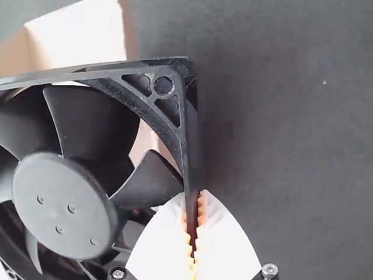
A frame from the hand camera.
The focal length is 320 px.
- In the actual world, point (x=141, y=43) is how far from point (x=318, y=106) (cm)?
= 25
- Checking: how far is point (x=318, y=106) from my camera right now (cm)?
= 34
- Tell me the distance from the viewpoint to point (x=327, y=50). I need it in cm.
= 33
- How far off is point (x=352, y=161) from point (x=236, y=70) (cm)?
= 18
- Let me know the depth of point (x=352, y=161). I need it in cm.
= 33
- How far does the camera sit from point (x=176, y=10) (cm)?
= 40
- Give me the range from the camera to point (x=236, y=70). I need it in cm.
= 38
